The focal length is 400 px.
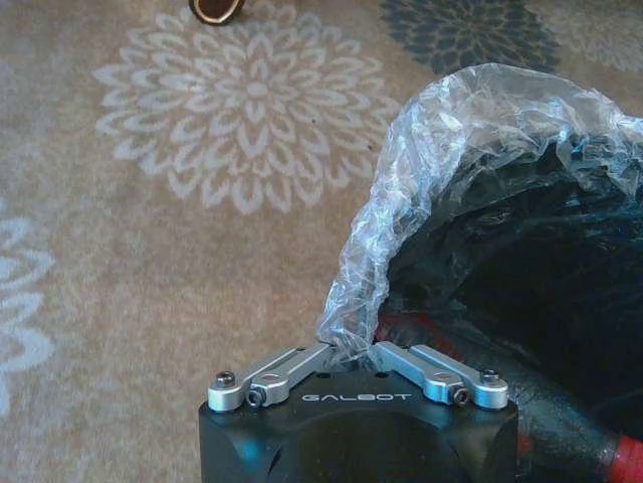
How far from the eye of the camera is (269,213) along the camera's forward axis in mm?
519

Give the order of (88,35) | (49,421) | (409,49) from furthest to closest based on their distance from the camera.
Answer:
(409,49) > (88,35) > (49,421)

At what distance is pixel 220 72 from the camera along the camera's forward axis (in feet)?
2.022

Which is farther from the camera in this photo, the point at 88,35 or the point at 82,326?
the point at 88,35

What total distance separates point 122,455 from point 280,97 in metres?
0.509

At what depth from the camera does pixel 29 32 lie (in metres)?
0.583

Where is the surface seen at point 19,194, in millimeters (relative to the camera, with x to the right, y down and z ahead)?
(-364, -62, 470)

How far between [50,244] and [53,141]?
5.96 inches

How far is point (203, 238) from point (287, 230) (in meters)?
0.105

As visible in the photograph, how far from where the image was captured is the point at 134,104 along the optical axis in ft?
1.836

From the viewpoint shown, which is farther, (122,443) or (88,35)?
(88,35)

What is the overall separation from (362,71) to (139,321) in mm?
524

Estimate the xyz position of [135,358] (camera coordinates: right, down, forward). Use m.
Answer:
(-0.197, 0.117, 0.412)

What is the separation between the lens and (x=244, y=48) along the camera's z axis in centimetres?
64.9

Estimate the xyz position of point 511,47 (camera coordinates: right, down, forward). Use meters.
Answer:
(0.376, -0.397, 0.784)

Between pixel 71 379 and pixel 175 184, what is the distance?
25.3cm

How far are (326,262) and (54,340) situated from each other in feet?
1.008

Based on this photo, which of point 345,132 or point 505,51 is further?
point 505,51

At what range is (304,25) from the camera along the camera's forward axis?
70.2 centimetres

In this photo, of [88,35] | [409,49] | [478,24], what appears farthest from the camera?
[478,24]

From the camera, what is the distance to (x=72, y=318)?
1.373ft

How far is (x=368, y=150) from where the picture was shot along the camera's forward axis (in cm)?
59.7

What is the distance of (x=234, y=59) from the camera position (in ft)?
2.080
